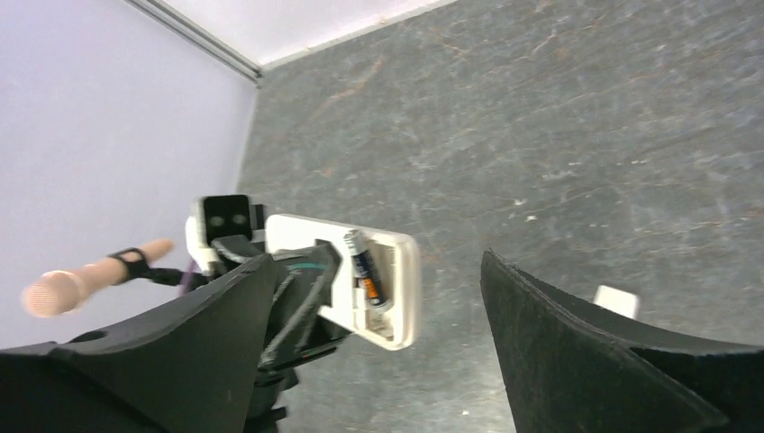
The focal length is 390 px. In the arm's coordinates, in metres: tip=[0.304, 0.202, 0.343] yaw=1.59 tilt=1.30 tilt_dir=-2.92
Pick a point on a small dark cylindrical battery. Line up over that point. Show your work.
Small dark cylindrical battery: at (364, 265)
Going straight down, the gripper lands at: (419, 276)
Error right in the picture ≈ -0.025 m
Error up in the picture ≈ 0.006 m
Picture right, in the arm's axes = (cos(yaw), sin(yaw)) = (cos(1.59), sin(1.59)) = (-0.019, 1.000)
Picture up, in the arm's axes = (-sin(yaw), cos(yaw)) = (-1.000, -0.019)
Move = error right × picture right + error up × picture up = -0.025 × (-0.019, 1.000) + 0.006 × (-1.000, -0.019) = (-0.006, -0.025) m
New position = tip + move = (0.304, 0.202) + (-0.006, -0.025) = (0.298, 0.177) m
Distance to move = √((-0.006)² + (-0.025)²) = 0.026 m
Already lined up (within 0.02 m)? 0.026 ≥ 0.02, so no
